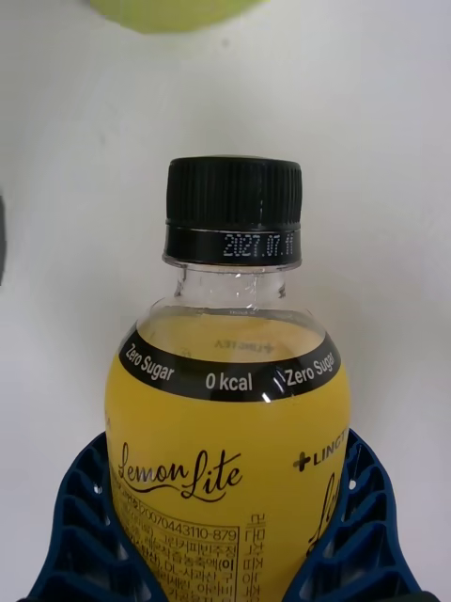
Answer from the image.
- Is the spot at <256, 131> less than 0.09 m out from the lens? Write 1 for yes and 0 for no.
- 0
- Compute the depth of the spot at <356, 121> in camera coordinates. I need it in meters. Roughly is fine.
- Around 0.15 m.
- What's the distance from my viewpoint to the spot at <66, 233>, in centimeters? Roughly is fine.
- Around 20 cm.
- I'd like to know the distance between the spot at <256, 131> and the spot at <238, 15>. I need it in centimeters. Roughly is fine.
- Around 5 cm.
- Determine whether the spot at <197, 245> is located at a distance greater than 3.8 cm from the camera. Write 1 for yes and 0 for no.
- 1
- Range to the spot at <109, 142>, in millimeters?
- Around 190 mm.
